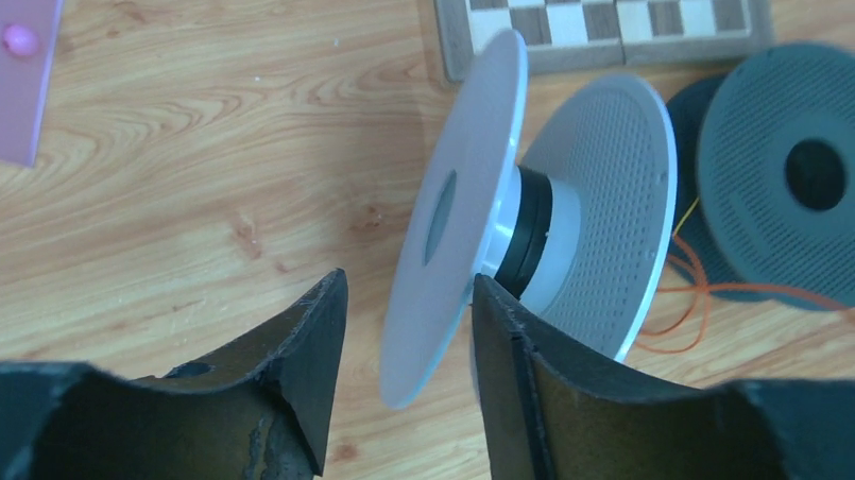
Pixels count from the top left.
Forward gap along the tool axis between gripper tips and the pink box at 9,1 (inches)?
Roughly 7.7 in.
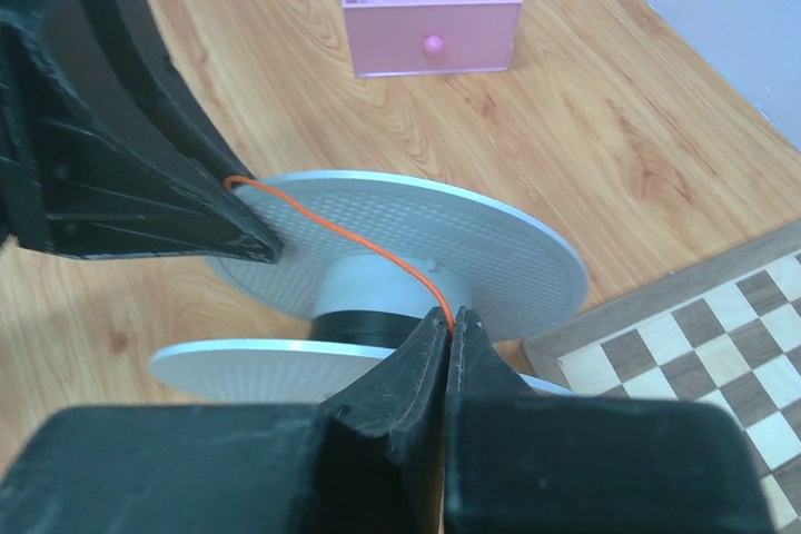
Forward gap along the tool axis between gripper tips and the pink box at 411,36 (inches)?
Roughly 13.3 in.
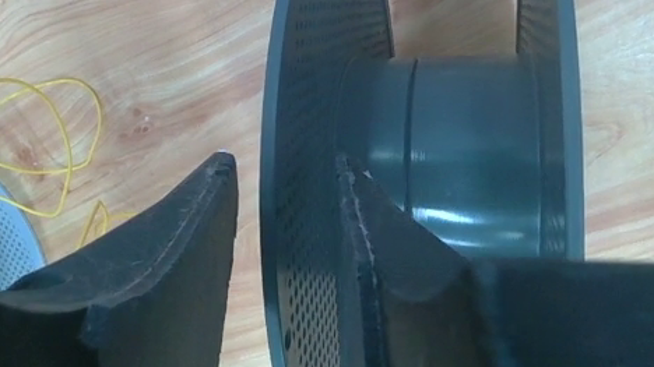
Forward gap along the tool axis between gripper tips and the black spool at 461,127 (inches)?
Roughly 1.0 in.
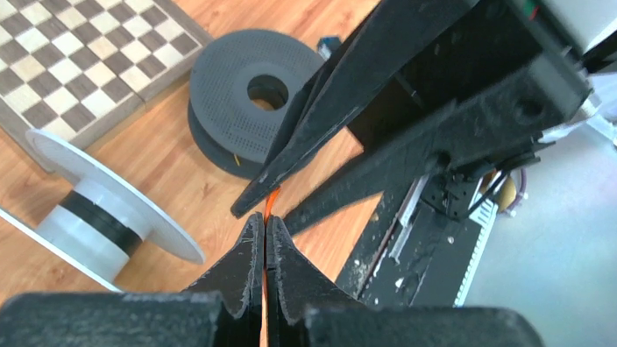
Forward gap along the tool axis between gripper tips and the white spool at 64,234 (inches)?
Roughly 2.9 in.
